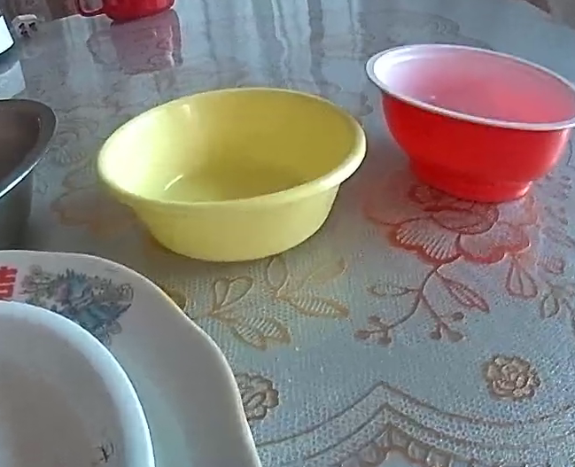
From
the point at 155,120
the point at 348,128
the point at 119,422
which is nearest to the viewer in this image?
the point at 119,422

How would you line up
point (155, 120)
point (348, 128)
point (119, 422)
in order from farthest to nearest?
point (155, 120), point (348, 128), point (119, 422)

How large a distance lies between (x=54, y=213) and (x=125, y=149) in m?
0.06

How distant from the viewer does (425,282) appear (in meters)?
0.21

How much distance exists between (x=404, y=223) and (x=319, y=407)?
0.355 ft

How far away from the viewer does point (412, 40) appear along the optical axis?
19.04 inches

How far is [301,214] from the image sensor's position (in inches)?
8.23

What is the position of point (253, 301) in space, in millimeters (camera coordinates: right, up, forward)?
(-13, -26, 208)

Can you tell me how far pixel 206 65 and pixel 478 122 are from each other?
0.929 ft

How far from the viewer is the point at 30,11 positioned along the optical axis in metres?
1.62

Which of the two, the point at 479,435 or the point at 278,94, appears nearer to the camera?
the point at 479,435

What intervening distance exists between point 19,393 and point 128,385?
0.144 ft

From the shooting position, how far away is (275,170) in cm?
27.3

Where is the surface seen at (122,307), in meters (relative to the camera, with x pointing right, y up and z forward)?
(-0.046, -0.020, 0.147)

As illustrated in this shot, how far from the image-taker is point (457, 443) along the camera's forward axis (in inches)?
6.11

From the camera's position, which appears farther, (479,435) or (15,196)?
(15,196)

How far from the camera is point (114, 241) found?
24.6cm

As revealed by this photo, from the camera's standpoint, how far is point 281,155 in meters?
0.27

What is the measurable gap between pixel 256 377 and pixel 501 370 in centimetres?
8.7

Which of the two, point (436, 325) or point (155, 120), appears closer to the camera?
point (436, 325)

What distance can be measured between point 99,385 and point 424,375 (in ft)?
0.35

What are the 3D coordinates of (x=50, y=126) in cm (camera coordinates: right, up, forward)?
(-10.8, 5.5, 23.7)

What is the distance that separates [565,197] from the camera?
26.9cm
